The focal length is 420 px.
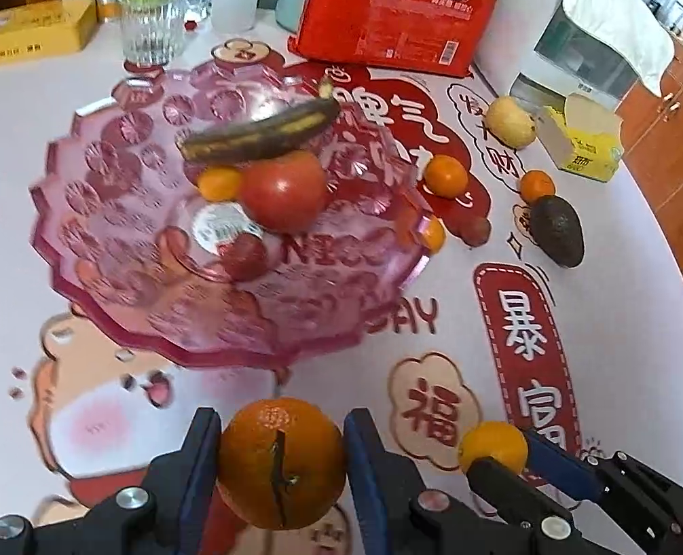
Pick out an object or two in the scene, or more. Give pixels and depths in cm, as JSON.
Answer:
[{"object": "white appliance", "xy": [519, 3], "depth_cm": 48.4}, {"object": "dark orange tangerine", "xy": [282, 472], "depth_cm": 9.8}, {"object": "red apple", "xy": [283, 189], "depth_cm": 28.5}, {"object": "dark banana", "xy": [262, 130], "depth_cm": 27.6}, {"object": "yellow carton", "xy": [580, 138], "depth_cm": 52.4}, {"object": "red fruit", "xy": [242, 256], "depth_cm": 28.3}]

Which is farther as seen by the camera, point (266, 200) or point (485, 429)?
point (266, 200)

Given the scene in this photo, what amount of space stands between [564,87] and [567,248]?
306 mm

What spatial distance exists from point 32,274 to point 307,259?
217 mm

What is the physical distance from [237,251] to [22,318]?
0.547ft

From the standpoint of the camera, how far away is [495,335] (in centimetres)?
34.9

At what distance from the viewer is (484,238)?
381mm

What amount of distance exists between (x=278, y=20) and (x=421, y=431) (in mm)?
569

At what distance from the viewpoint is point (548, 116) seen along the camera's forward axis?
1.809 ft

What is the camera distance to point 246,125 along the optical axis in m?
0.28

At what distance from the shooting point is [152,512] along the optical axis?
0.220ft

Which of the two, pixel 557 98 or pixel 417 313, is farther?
pixel 557 98

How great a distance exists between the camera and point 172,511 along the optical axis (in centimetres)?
7.0

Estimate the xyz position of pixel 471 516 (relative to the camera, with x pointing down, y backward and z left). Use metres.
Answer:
(0.047, -0.072, -0.028)

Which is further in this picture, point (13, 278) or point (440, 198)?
point (440, 198)

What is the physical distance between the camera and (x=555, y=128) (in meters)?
0.54

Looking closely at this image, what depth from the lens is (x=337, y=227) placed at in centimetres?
32.8

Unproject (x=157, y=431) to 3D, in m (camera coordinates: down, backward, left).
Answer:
(0.096, -0.229, 0.113)
